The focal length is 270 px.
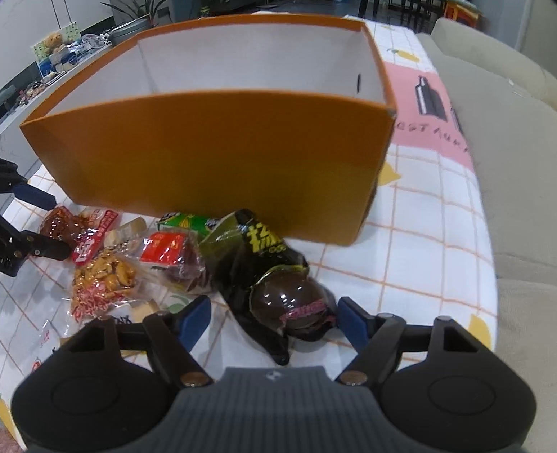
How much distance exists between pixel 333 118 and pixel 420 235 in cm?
13.8

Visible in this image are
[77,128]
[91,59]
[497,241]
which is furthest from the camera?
[91,59]

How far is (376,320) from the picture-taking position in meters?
0.10

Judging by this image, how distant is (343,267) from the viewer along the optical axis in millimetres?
189

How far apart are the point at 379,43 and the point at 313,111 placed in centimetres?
60.6

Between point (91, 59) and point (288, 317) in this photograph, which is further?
point (91, 59)

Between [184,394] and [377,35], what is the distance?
81.7 centimetres

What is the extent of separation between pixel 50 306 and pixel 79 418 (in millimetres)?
217

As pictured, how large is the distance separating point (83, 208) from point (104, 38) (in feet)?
6.32

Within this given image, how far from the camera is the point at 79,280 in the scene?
163 millimetres

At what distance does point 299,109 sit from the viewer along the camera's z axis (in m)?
0.11

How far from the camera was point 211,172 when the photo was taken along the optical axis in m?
0.16

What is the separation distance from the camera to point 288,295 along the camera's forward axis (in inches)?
4.83

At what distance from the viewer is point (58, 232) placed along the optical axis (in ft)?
0.61

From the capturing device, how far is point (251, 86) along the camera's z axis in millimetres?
321

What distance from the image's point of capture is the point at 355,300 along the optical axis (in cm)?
17.4

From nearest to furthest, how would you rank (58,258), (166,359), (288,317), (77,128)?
(166,359) → (288,317) → (77,128) → (58,258)

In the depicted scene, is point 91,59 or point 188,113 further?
point 91,59

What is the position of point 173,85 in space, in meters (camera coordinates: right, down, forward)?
(-0.150, -0.205, 0.331)

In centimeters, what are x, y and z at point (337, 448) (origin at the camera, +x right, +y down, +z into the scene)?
(1.0, 3.8, 3.4)

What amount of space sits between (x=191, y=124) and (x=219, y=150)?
0.02 m

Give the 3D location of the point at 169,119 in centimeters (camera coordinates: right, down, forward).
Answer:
(-5.8, -5.8, 13.0)
